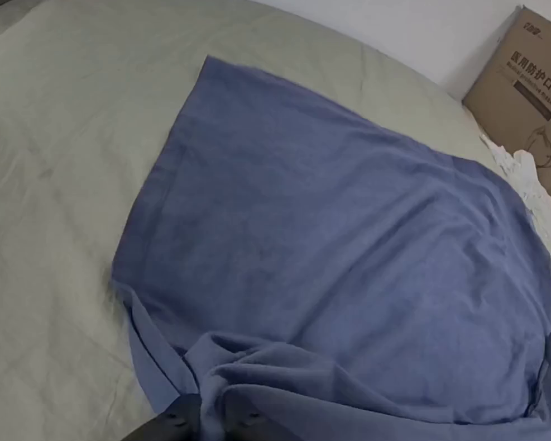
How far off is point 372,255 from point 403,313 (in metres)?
0.056

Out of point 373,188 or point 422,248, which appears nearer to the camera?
point 422,248

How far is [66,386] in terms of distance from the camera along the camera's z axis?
12.0cm

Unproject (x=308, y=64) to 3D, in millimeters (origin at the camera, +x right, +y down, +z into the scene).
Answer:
(70, -284, 543)

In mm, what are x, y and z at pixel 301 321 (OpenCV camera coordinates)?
(18, 64, 198)

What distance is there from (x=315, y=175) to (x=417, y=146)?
0.801 feet

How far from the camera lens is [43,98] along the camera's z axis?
0.252 m

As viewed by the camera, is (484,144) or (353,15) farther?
(353,15)

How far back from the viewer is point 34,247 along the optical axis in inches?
6.23

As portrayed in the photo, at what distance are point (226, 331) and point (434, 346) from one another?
17.5cm

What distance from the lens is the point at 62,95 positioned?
10.40 inches

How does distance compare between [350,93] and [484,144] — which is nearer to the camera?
[350,93]

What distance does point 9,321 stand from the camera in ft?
0.410

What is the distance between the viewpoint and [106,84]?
0.299 metres

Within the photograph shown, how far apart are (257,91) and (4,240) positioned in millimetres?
316

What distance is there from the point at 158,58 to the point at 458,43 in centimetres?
110.1

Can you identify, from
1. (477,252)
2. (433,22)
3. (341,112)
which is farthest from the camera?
(433,22)

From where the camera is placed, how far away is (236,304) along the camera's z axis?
19.0 cm

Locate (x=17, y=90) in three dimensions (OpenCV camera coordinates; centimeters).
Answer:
(-26.8, -15.5, 24.9)

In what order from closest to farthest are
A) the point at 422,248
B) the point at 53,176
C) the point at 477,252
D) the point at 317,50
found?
the point at 53,176 → the point at 422,248 → the point at 477,252 → the point at 317,50

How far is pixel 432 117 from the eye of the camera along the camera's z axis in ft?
2.163

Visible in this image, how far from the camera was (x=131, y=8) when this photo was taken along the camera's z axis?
0.515 m

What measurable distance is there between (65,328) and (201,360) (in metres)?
0.078
